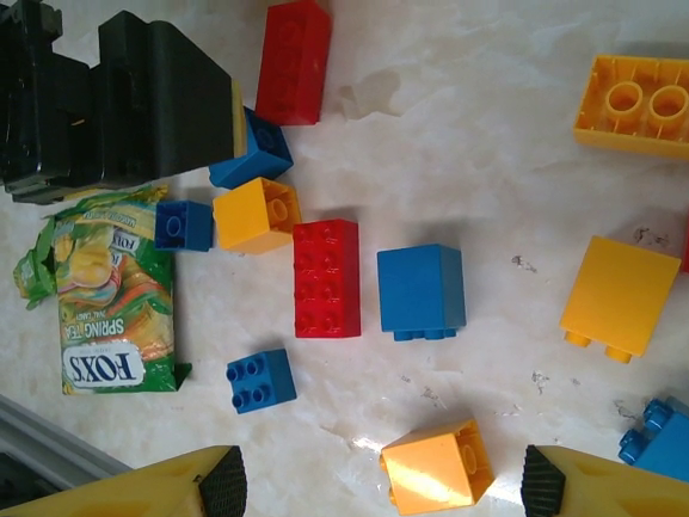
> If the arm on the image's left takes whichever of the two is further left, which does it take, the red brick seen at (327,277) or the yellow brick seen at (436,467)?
the red brick
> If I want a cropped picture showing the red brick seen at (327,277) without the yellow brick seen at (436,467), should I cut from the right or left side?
right
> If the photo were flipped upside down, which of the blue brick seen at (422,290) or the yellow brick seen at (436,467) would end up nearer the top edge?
the yellow brick
